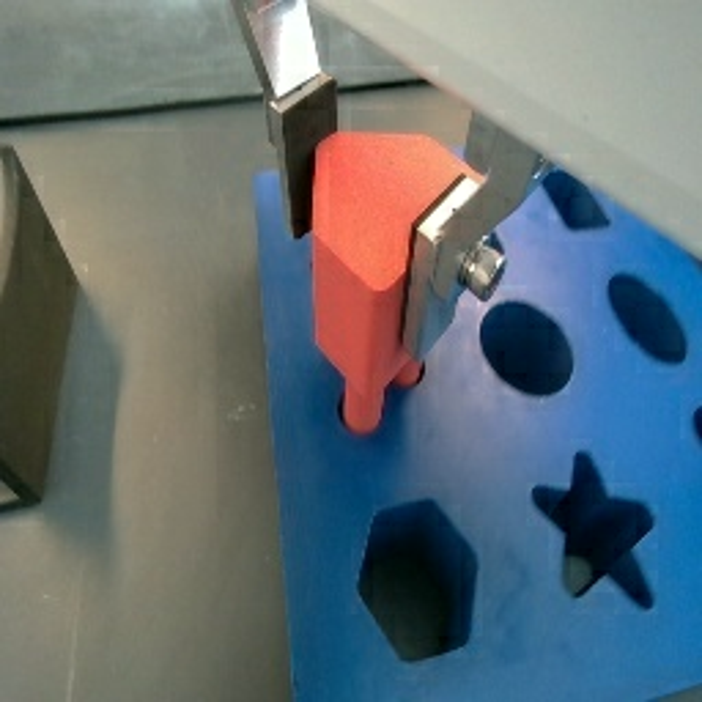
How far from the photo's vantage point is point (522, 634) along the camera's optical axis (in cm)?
14.3

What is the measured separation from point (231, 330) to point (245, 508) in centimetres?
8.9

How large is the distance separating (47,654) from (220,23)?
1.226 feet

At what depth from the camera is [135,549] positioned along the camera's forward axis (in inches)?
8.00

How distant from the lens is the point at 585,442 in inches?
6.98

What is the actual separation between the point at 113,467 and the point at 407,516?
0.155m

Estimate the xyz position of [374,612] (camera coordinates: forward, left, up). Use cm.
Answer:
(19.1, -1.4, -8.8)

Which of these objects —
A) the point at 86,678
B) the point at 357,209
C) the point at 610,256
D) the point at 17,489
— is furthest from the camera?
the point at 610,256

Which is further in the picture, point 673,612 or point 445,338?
point 445,338

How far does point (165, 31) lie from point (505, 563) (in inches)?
16.07

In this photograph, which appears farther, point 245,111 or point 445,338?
point 245,111

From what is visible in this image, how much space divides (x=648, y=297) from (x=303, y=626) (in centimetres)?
21.2

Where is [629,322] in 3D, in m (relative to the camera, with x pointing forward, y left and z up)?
(0.235, -0.158, 0.012)

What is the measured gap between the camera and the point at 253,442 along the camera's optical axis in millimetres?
231

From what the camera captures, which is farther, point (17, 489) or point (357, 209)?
point (17, 489)

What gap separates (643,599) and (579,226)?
17.3 centimetres

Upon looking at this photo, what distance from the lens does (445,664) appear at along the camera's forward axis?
138mm

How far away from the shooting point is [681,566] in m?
0.154

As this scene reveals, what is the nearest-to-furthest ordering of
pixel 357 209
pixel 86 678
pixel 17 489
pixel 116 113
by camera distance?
pixel 357 209 → pixel 86 678 → pixel 17 489 → pixel 116 113

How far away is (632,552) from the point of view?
0.519 ft

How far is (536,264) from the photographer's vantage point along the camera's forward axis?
22.6 centimetres

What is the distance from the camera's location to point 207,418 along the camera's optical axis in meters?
0.237

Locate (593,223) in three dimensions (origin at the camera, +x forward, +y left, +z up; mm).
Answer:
(254, -150, 57)
